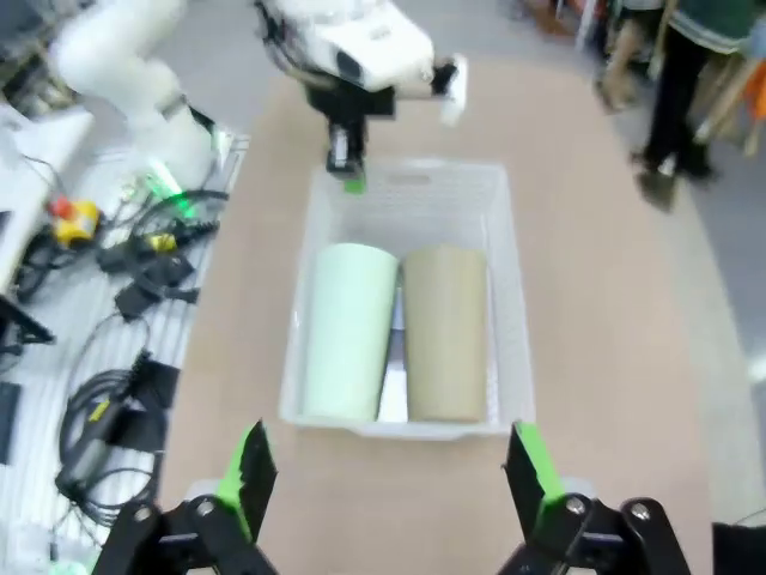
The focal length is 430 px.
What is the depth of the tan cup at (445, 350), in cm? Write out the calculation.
Physical span ≈ 15.3 cm
Edge pixels: (444, 246), (447, 420)
Span in the image = √((447 - 444)² + (420 - 246)²) = 174 px
Distance = focal length · physical span / span in the image = 430 · 15.3 / 174 = 37.8 cm
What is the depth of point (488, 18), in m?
2.382
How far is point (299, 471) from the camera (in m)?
0.391
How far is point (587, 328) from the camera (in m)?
0.455
